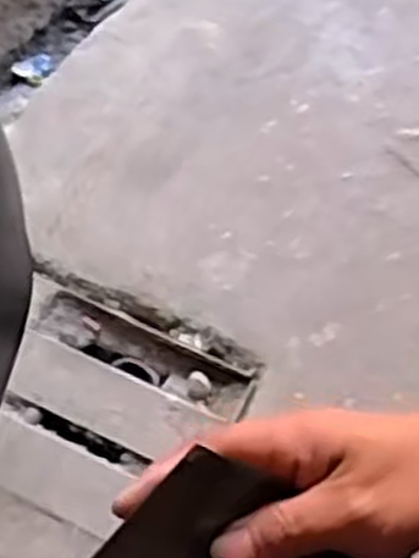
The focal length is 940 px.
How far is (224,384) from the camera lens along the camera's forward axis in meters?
1.481

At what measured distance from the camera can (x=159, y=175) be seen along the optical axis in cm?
163.3

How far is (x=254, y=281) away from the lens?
1530 millimetres

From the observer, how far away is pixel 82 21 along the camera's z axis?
2054mm

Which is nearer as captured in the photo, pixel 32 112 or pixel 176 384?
pixel 176 384

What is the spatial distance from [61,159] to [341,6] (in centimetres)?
59.9

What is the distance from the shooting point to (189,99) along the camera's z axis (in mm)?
1687

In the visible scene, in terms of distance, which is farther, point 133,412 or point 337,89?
point 337,89

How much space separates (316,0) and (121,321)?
2.412 feet

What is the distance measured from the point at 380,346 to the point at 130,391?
0.384 m

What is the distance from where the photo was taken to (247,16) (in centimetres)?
180.9

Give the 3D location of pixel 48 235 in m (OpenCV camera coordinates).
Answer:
(-0.266, -0.075, 1.610)

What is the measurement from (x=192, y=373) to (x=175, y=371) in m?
0.029

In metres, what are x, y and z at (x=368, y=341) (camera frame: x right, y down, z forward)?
(0.240, 0.094, 1.417)

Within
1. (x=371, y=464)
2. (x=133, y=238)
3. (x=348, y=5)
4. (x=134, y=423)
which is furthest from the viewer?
(x=348, y=5)

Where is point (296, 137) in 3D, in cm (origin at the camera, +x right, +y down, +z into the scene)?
(15.0, -24.5, 161.6)

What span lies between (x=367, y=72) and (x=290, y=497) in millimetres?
1407

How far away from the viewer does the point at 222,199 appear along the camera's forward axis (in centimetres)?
160.0

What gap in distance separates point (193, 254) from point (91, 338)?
0.703 feet

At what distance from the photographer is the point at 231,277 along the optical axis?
60.84 inches

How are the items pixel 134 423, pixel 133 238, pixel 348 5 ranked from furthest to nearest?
pixel 348 5, pixel 133 238, pixel 134 423

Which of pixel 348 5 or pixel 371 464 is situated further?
pixel 348 5

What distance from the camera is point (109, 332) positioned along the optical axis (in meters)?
1.533
